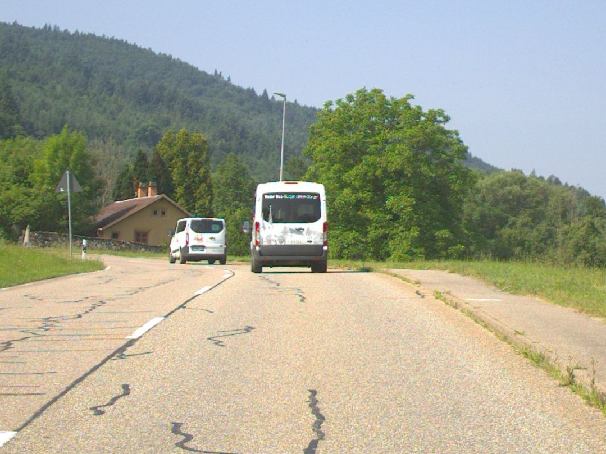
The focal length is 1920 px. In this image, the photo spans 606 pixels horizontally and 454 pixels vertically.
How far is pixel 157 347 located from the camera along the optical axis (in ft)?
60.7

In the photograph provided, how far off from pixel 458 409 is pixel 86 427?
2.62 metres

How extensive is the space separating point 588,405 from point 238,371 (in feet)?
11.7

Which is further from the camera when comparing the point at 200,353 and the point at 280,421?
the point at 200,353

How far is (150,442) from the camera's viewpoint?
11.3m

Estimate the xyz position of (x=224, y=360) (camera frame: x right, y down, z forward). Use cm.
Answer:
(-69, 117, 1700)

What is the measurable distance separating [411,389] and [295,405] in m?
1.33

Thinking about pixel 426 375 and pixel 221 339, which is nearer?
pixel 426 375

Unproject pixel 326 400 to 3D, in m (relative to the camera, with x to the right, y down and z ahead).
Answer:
(0.17, 1.22, 13.65)

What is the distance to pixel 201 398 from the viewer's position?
13.7 m

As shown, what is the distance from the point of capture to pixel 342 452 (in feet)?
35.6

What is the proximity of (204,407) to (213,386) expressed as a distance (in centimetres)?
133

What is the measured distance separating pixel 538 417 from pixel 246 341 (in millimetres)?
7016

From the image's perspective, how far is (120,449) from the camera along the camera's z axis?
11031 millimetres

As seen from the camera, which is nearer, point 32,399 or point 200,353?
point 32,399

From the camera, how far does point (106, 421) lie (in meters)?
12.3

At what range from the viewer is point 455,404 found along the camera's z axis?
44.0 feet

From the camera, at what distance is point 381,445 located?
11.2m

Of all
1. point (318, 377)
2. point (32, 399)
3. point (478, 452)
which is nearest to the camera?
point (478, 452)

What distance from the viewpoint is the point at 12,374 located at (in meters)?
15.5

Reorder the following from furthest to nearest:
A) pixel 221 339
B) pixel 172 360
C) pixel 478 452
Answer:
pixel 221 339 → pixel 172 360 → pixel 478 452

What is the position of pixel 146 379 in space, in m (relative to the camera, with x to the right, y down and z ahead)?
(-1.23, 1.19, 15.12)

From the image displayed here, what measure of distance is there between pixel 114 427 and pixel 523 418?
8.80ft
